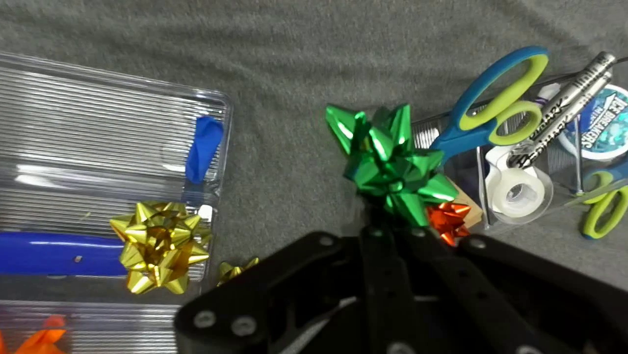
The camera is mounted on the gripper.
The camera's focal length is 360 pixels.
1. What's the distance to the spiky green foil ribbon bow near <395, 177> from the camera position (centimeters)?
13.7
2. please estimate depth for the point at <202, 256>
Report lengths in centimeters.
25.9
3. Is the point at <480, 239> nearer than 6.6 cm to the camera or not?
no
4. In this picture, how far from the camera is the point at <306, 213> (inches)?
13.8
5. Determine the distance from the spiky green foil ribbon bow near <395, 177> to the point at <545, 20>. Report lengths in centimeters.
34.6
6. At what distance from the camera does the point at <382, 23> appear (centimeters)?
32.1
